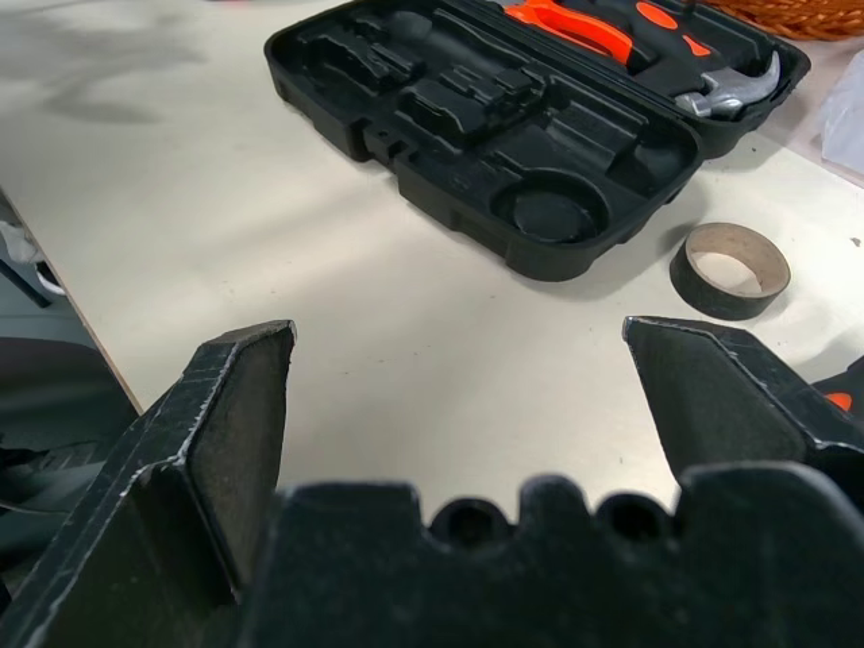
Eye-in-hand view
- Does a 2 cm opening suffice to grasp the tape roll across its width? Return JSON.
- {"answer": false}
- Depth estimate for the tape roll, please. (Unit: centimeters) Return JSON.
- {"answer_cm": 27.3}
